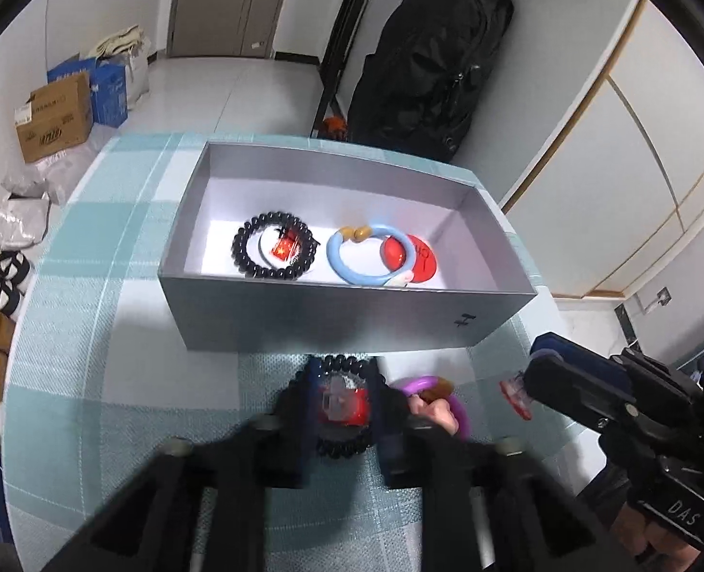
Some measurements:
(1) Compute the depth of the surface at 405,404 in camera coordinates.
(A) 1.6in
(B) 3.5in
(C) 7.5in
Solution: B
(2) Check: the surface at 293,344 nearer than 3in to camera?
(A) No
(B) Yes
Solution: A
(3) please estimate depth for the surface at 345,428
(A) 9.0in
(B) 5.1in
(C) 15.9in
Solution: B
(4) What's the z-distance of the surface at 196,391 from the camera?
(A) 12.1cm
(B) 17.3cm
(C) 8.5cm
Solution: A
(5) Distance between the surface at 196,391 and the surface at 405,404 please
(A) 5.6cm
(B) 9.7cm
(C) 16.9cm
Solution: B
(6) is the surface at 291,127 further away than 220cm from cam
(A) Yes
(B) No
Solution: B
